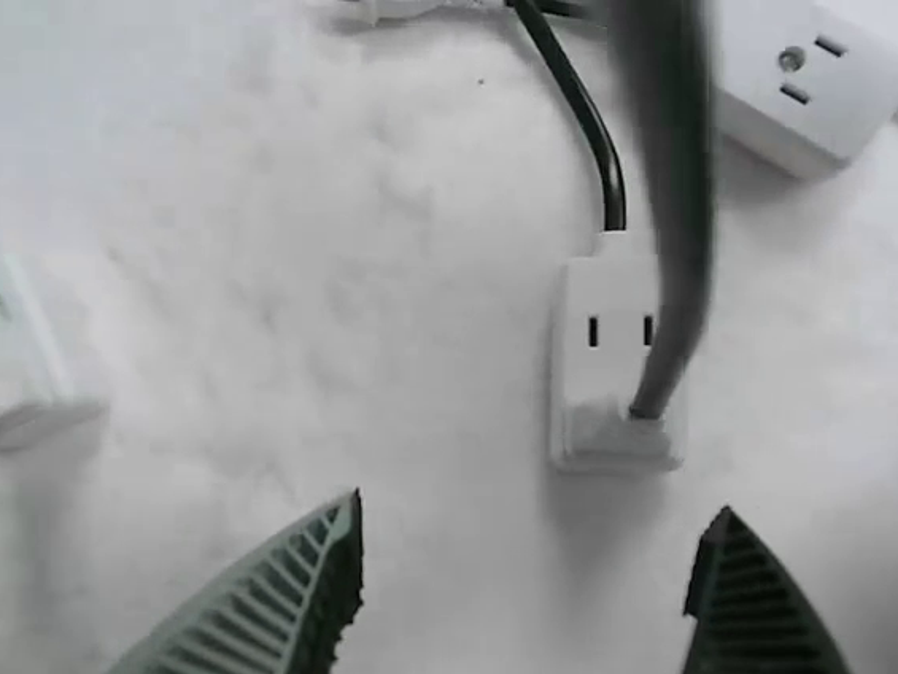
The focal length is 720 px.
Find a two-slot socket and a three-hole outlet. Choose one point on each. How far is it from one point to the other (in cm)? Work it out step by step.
Two-slot socket: at (614, 374), depth ≈ 16.0 cm
Three-hole outlet: at (808, 81), depth ≈ 15.9 cm
Difference in the image plane ≈ 7.7 cm
Depth difference = 16.0 - 15.9 = 0.1 cm
Distance = sqrt(difference in the image plane^2 + depth difference^2) = sqrt(7.7^2 + 0.1^2) = 7.7 cm
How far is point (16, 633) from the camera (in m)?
0.19
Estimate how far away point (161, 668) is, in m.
0.09
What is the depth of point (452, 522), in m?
0.17
